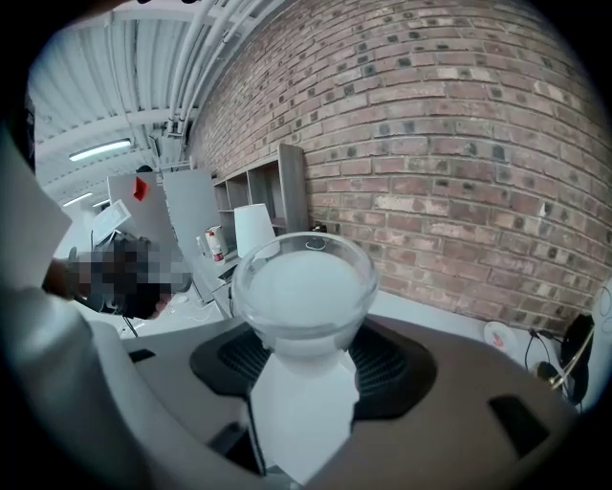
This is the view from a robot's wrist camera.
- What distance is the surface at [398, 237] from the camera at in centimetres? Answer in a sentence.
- The camera sees the surface at [398, 237] at a depth of 43.6cm.
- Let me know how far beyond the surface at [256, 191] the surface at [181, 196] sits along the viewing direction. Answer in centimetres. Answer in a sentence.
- Measured from the camera, the surface at [181, 196] sits behind the surface at [256, 191] by 40.1cm.
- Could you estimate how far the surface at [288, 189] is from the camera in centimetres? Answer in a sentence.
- The estimated depth of the surface at [288, 189] from the camera is 55.1cm.
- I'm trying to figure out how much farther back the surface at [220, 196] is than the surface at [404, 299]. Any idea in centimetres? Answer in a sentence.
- Subtracting the depth of the surface at [404, 299] from that of the surface at [220, 196] gives 58.7cm.
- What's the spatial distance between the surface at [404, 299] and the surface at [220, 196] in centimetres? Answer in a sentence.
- The segment joining the surface at [404, 299] and the surface at [220, 196] has a length of 138.5cm.
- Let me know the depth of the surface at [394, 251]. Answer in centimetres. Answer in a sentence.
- Relative to the camera, the surface at [394, 251] sits at a depth of 45.9cm.
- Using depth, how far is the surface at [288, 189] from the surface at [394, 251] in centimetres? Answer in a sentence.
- The 3D distance between the surface at [288, 189] and the surface at [394, 251] comes to 46.0cm.
